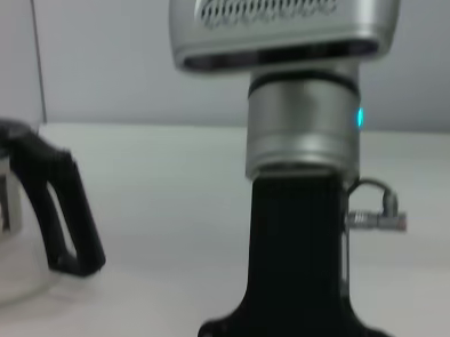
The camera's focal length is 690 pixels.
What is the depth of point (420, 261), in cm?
52.4
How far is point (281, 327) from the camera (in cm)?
29.3
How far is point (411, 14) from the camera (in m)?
0.798
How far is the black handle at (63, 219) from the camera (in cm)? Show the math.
Actual size: about 10.6 cm
Edge pixels: (29, 131), (86, 276)
Size in pixels = sqrt((86 - 29)^2 + (276 - 131)^2) = 156 px
Depth = focal length * actual size / size in pixels = 690 * 10.6 / 156 = 46.9 cm
